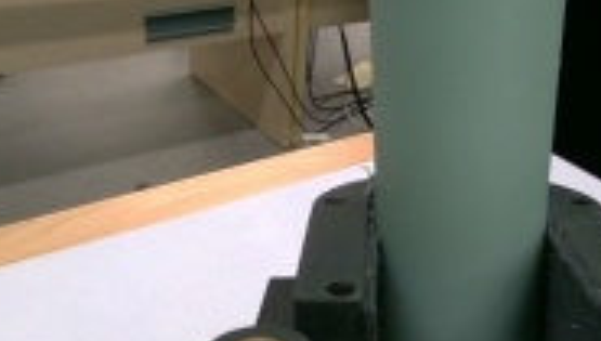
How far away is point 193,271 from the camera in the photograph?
0.476 m

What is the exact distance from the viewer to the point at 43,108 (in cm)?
214.0

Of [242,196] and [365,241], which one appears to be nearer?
[365,241]

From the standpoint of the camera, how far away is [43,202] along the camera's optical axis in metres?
1.719

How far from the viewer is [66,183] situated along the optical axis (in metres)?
1.797

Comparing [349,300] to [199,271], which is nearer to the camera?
[349,300]

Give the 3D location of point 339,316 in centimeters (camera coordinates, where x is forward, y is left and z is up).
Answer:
(7.3, -0.4, -1.5)

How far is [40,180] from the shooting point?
1802 millimetres

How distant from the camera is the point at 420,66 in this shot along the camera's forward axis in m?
0.079

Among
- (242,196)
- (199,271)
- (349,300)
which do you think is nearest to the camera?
(349,300)

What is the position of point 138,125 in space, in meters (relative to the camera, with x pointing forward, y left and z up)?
(2.093, 0.457, 0.128)

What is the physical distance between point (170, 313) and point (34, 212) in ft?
4.422

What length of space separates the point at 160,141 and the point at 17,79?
0.604 m

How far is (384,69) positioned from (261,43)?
179.9cm

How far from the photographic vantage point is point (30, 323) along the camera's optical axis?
1.399 feet

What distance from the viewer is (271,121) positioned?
2039mm

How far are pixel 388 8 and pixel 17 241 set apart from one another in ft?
1.628

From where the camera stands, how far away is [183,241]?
504 mm

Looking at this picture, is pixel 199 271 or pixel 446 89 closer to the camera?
pixel 446 89

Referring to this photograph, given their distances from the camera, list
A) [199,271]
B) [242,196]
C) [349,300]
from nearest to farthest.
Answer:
[349,300] → [199,271] → [242,196]

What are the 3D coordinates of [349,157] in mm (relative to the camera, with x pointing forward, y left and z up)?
(662, -47, 12)

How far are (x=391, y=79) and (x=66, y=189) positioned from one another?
5.841ft

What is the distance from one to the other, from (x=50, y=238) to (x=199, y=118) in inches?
64.28
